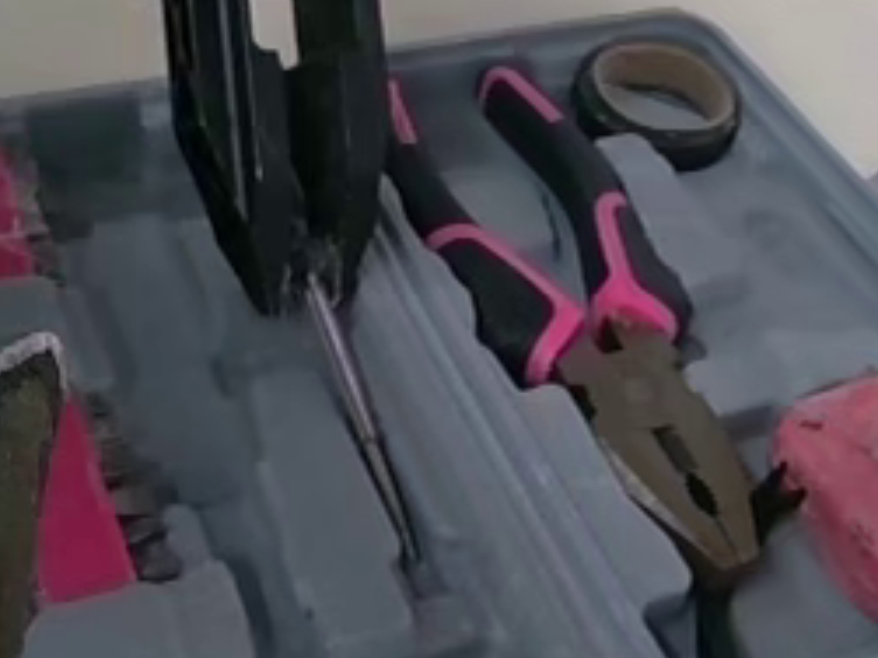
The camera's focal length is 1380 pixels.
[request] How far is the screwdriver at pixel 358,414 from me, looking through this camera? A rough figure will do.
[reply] The depth is 27 cm.
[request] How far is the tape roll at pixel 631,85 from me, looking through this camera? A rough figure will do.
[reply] The depth is 35 cm.
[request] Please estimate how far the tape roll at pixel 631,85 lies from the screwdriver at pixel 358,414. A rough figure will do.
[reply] I get 13 cm.
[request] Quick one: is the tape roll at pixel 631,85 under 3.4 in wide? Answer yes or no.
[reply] yes
